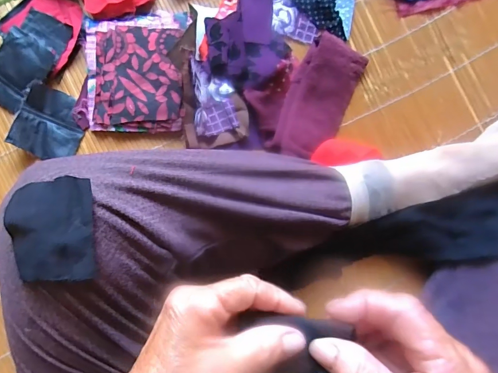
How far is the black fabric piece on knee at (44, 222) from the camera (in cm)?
22.3
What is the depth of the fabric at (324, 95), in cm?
39.2
